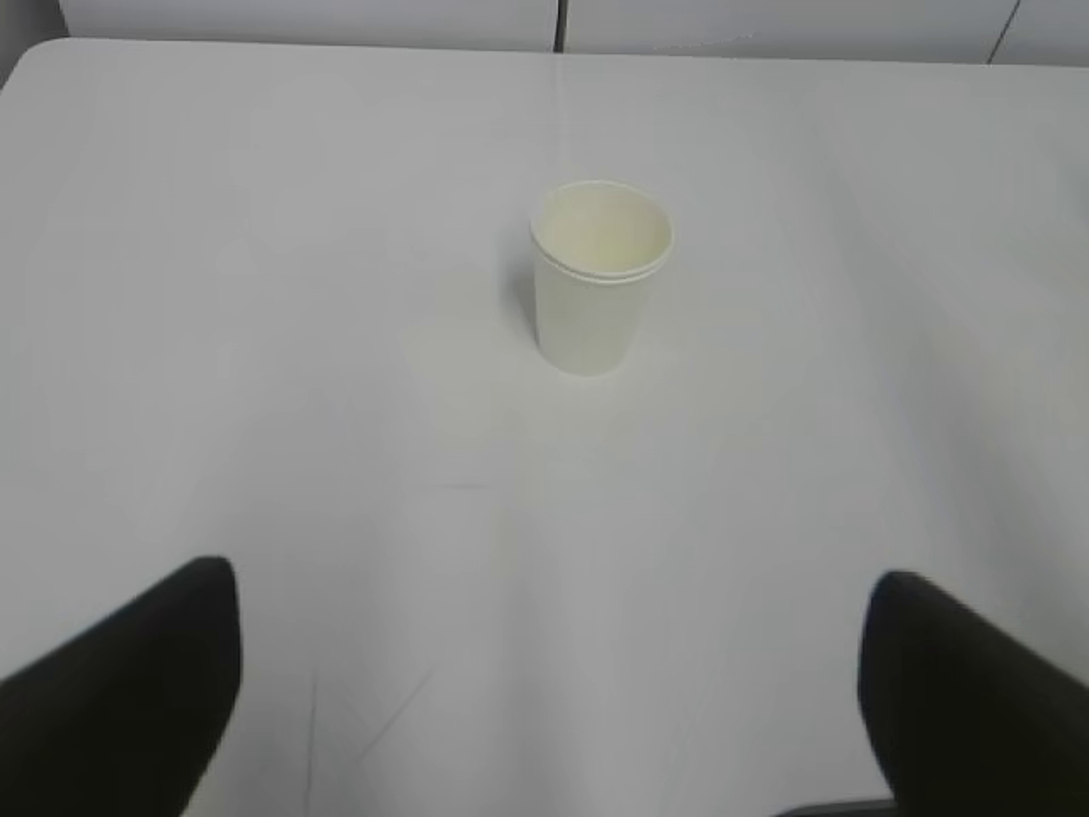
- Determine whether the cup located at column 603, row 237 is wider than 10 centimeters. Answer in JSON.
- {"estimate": false}
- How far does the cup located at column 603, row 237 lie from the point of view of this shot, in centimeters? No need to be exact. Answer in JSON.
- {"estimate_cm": 44}
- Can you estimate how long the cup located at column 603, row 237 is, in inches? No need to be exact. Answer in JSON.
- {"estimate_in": 4}
